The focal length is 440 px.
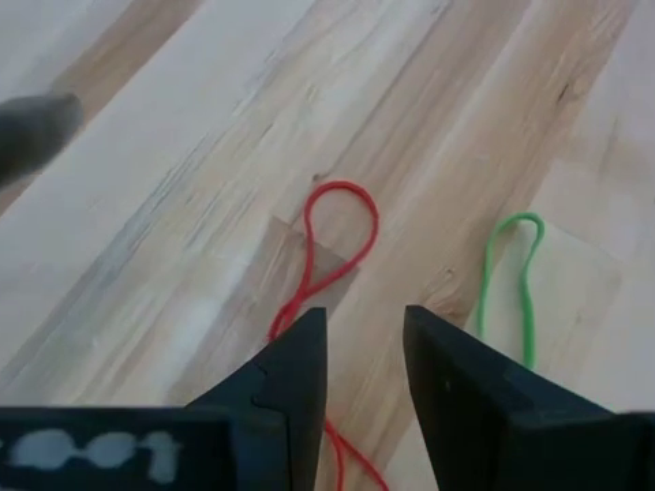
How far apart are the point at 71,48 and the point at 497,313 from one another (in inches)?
8.50

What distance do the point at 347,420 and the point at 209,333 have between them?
0.058 meters

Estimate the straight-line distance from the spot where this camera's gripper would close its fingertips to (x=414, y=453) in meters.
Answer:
0.068

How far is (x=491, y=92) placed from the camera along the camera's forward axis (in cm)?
19.8

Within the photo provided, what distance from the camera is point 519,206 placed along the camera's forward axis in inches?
7.10

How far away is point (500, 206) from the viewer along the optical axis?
0.591 feet

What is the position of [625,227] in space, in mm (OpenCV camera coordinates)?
(122, -8, 178)

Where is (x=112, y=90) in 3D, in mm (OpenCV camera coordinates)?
(-94, -68, 193)

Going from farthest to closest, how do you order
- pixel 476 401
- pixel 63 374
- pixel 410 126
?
1. pixel 410 126
2. pixel 63 374
3. pixel 476 401

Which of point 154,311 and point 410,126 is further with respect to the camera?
point 410,126

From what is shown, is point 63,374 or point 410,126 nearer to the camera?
point 63,374

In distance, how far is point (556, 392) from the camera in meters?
0.064

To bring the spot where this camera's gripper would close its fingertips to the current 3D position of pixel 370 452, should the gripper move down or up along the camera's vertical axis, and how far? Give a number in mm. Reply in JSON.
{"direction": "down", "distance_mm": 51}

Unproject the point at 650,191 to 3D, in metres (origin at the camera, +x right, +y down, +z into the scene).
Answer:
(0.136, -0.023, 0.184)

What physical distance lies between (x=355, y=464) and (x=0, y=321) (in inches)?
5.44

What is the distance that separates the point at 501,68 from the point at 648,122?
0.069 metres

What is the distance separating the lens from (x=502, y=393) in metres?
0.064

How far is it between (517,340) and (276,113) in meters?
0.134

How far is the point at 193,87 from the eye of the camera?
0.194 meters

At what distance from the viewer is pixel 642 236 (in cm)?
17.7

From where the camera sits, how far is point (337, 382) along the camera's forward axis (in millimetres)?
157

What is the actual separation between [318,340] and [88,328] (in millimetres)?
114

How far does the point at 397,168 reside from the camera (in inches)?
7.26

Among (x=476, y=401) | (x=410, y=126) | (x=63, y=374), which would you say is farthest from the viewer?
(x=410, y=126)

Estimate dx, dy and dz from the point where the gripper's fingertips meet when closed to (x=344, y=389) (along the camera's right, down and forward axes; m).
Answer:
(-0.004, 0.031, 0.047)

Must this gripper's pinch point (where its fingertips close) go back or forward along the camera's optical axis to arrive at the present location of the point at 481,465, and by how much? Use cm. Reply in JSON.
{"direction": "back", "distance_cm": 4.3}

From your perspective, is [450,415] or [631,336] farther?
[631,336]
